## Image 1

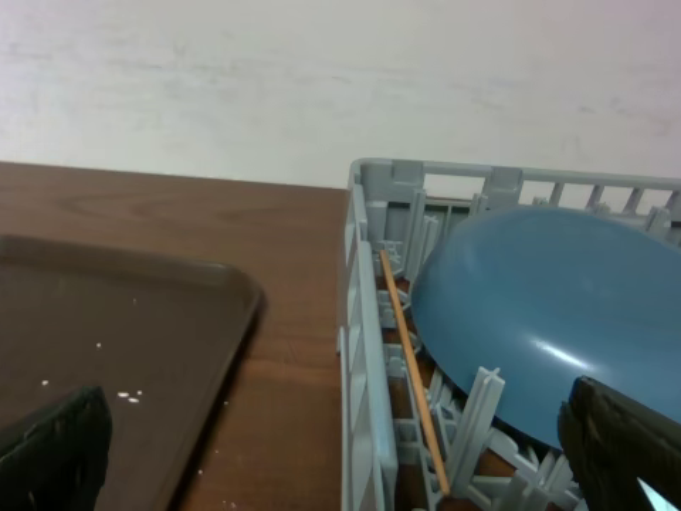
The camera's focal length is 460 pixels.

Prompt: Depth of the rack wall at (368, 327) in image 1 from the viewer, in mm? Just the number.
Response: 227

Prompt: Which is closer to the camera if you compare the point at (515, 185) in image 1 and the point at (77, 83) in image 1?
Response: point at (515, 185) in image 1

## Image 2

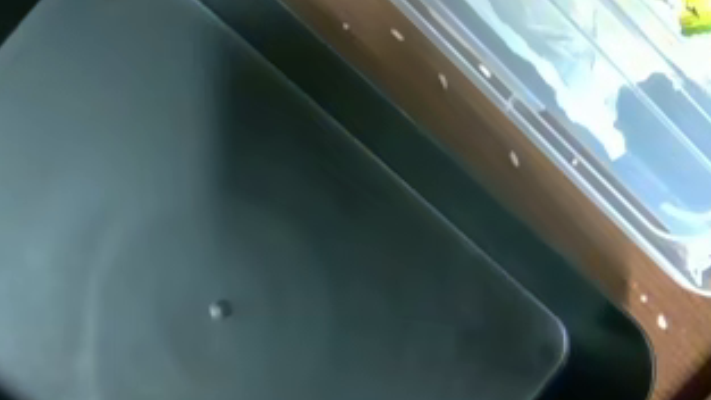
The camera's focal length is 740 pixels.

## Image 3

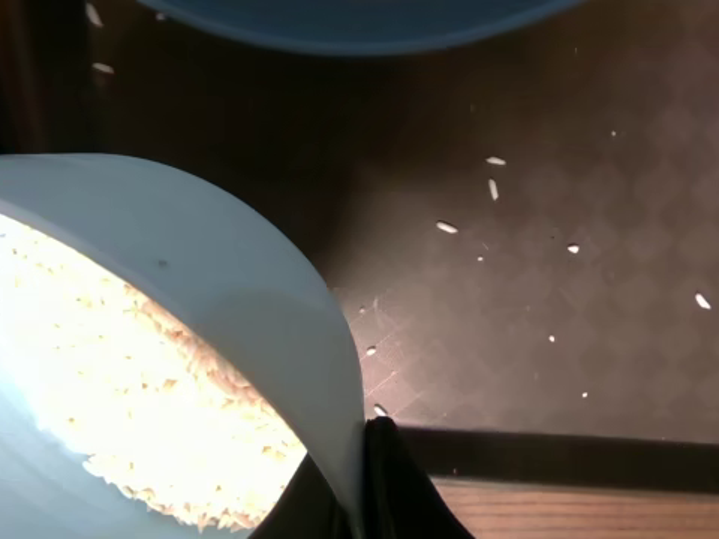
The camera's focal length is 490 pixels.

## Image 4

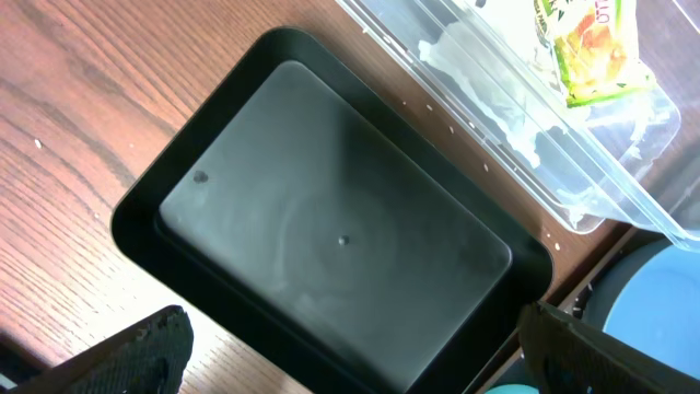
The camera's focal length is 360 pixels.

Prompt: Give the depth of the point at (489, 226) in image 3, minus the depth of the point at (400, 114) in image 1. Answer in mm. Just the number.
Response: -406

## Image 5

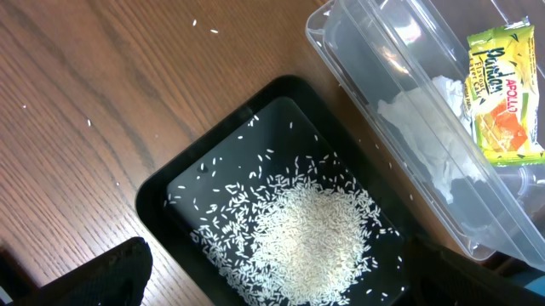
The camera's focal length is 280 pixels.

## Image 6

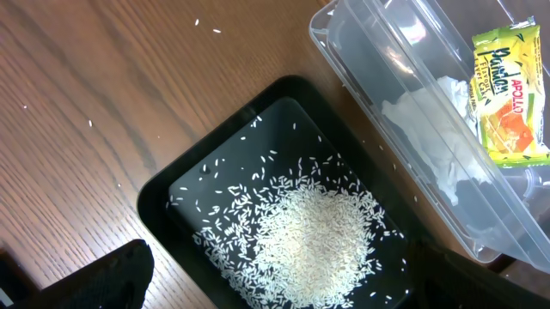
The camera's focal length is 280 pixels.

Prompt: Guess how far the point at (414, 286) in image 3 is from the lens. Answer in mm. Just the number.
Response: 167

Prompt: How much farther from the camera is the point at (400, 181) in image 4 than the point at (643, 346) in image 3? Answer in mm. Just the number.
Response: 113

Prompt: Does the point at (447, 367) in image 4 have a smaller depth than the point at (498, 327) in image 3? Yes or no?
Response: no

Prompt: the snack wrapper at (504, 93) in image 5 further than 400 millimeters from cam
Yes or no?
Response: no

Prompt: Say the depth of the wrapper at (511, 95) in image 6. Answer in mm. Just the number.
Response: 255

